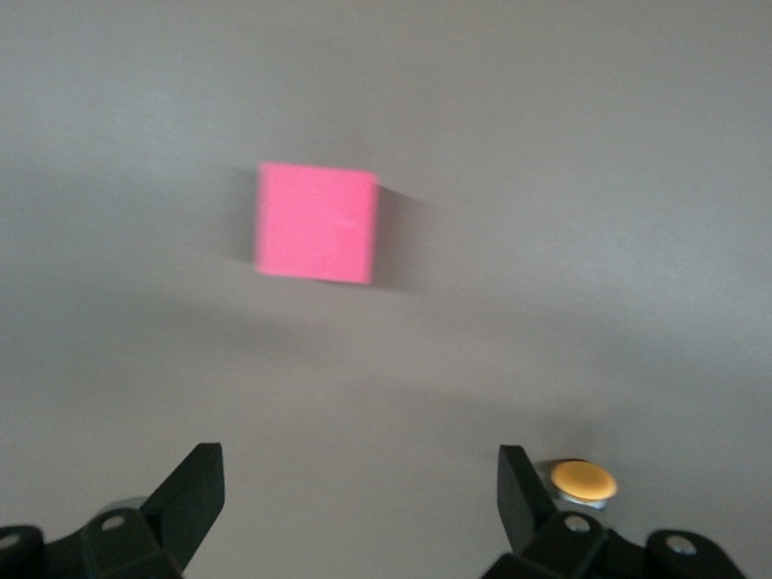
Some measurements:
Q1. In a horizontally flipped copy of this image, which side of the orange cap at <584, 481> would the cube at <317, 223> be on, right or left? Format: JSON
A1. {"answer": "right"}

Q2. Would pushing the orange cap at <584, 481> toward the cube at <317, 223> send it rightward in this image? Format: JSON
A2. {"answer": "no"}

